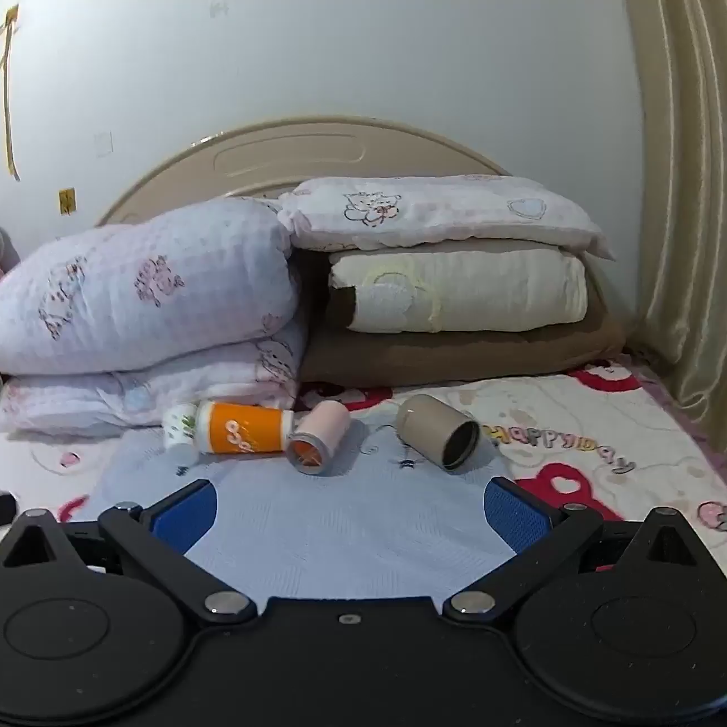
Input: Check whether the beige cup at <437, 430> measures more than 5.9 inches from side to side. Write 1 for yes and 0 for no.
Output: 0
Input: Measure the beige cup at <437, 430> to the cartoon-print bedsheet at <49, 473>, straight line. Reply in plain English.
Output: Taking depth into account, the beige cup at <437, 430> and the cartoon-print bedsheet at <49, 473> are 26.0 inches apart.
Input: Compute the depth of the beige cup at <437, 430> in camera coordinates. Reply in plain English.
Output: By my estimate, the beige cup at <437, 430> is 20.6 inches from the camera.
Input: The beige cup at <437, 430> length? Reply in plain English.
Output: From one end to the other, the beige cup at <437, 430> is roughly 4.6 inches.
